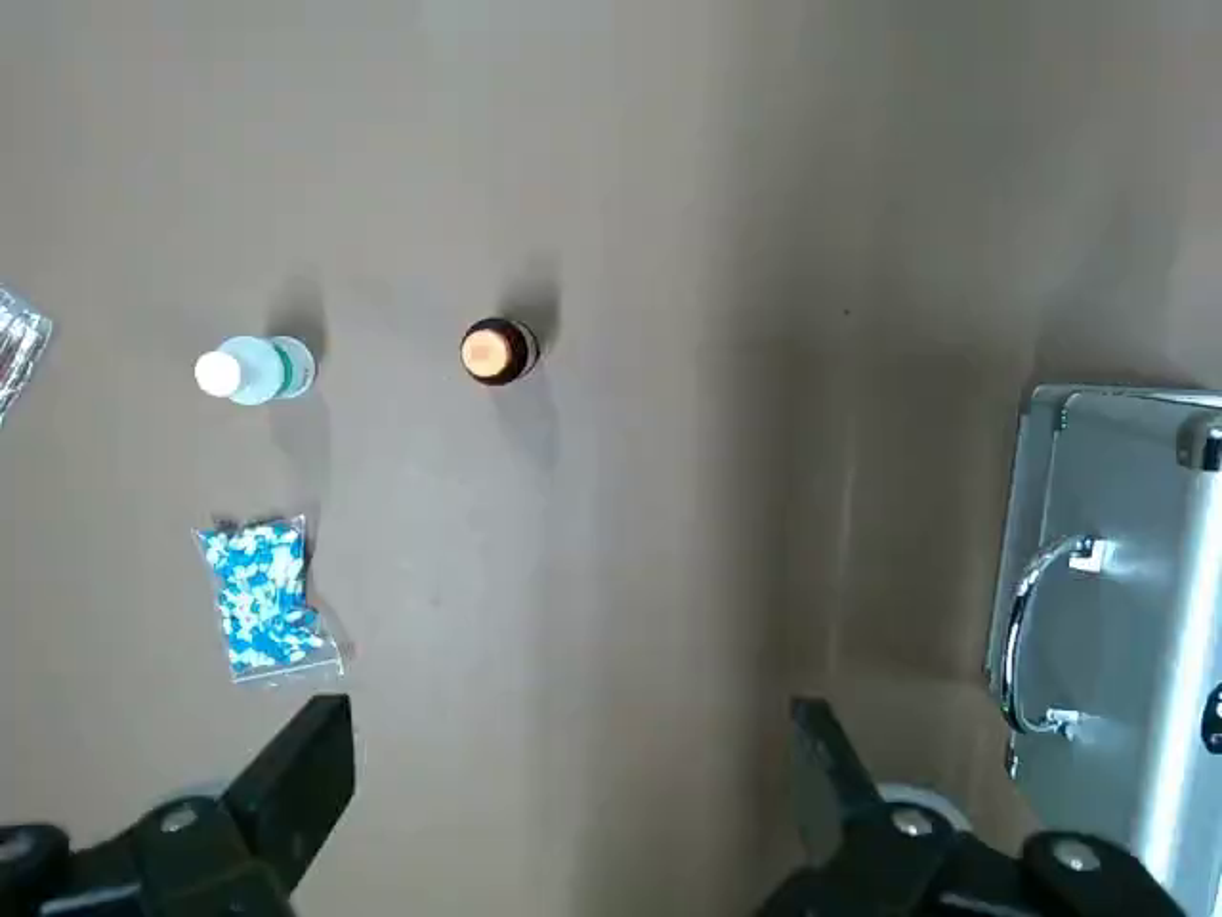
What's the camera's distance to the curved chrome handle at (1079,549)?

38.5 cm

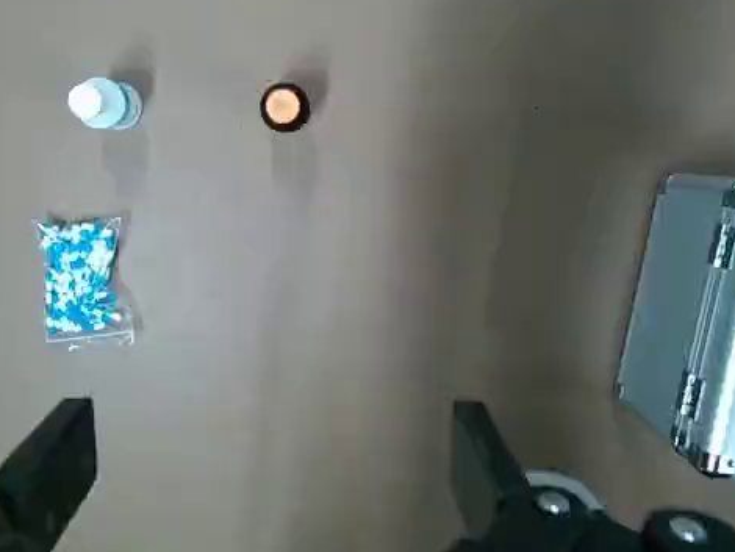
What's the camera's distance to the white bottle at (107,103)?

53.3 cm

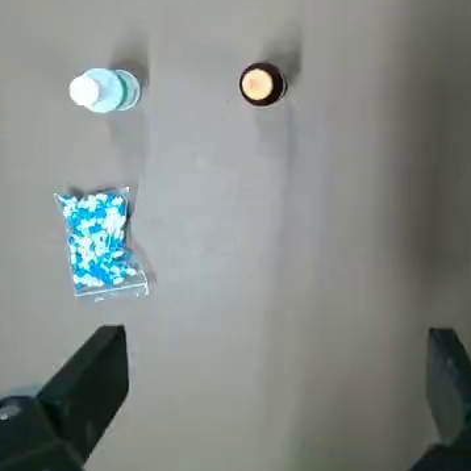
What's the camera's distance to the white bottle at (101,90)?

50.6 cm

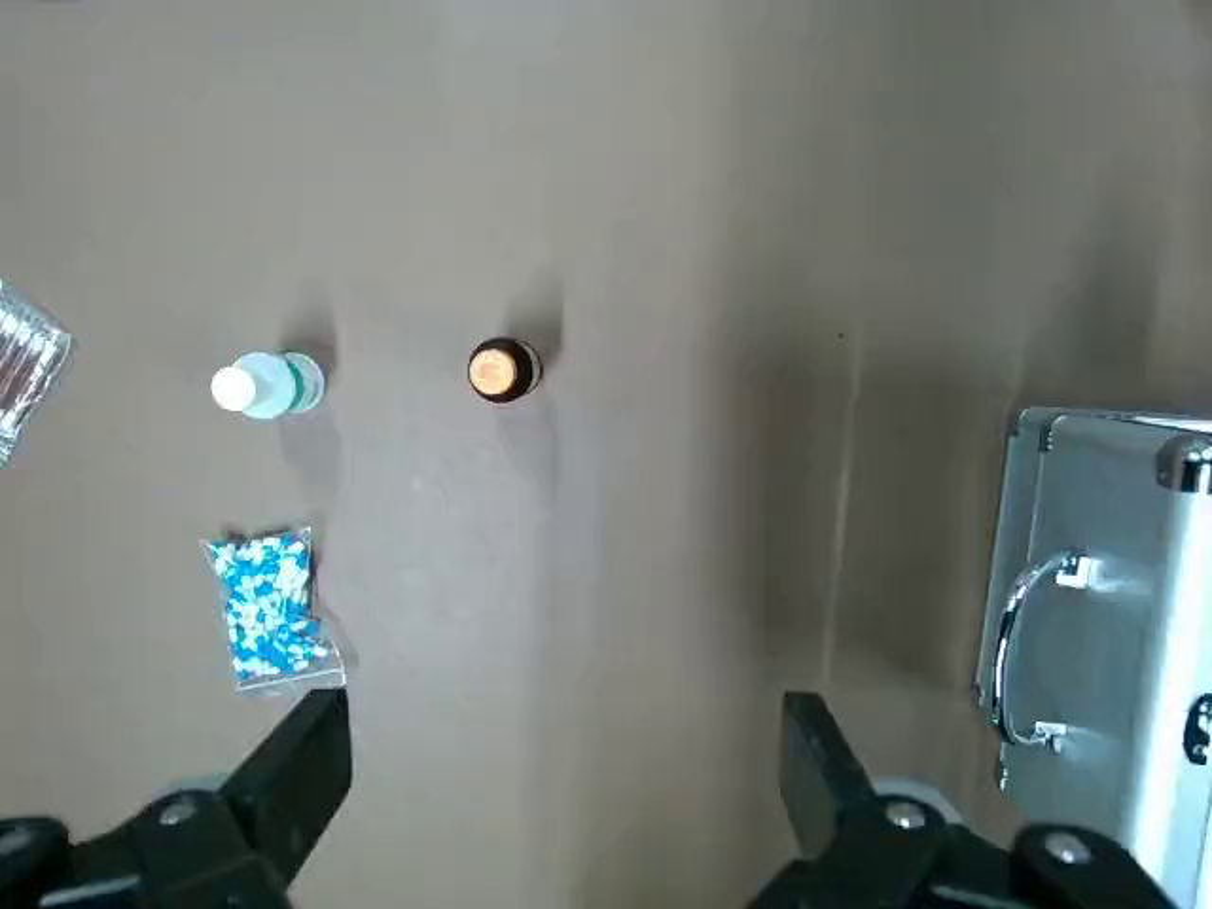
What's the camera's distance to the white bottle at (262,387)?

48.8 cm

